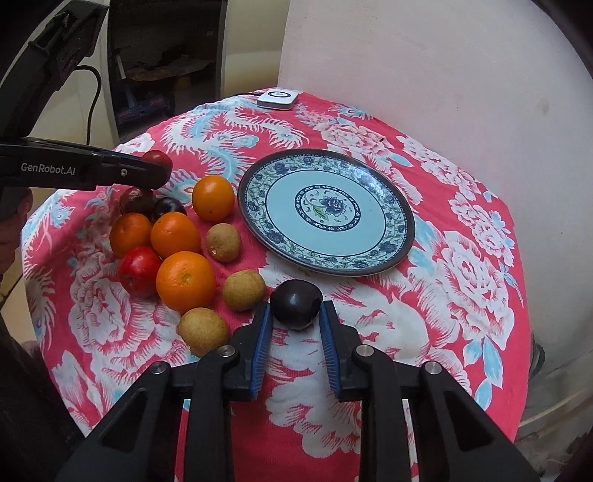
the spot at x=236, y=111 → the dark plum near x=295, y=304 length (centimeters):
33
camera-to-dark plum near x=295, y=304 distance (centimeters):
11
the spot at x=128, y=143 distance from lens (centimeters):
23
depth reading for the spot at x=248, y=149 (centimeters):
23
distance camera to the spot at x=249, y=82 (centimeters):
125
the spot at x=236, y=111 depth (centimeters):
30
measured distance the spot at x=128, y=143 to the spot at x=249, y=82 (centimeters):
144
